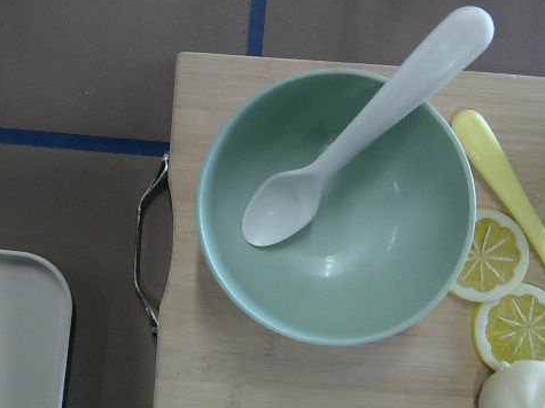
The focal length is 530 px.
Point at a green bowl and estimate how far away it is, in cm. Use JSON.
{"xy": [380, 255], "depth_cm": 29.8}
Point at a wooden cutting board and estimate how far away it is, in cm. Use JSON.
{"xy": [232, 377], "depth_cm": 33.5}
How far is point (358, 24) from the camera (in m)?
0.34
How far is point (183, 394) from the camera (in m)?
0.34
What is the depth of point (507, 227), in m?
0.33
